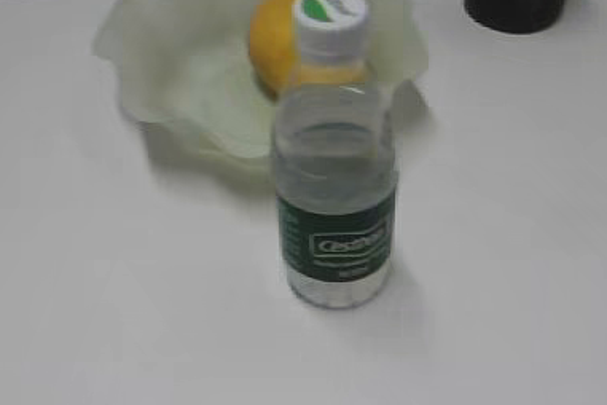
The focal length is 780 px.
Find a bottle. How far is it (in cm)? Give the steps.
Location: (332, 153)
Edge pixels: (271, 154), (391, 140)
Span in the image = √((391 − 271)² + (154 − 140)²) = 121 px
Actual span ≈ 5.6 cm
Distance from the camera = focal length × actual span ÷ span in the image = 780 × 5.6 ÷ 121 = 36.1 cm
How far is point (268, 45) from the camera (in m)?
0.511
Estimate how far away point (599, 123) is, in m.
0.531
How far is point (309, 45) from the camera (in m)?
0.319
